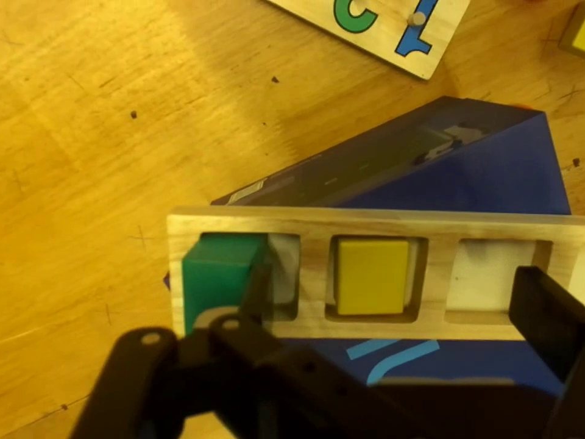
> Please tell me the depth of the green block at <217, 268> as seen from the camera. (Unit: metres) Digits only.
0.150
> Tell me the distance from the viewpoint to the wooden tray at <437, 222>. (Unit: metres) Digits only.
0.164
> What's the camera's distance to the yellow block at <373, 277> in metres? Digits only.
0.172
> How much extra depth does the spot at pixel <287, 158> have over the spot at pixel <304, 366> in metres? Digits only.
0.205
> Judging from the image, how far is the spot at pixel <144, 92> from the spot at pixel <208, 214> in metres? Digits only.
0.151
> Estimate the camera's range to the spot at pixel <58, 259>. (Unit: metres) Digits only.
0.320
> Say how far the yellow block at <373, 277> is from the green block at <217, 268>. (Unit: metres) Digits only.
0.060
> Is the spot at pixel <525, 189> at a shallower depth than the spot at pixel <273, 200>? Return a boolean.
True
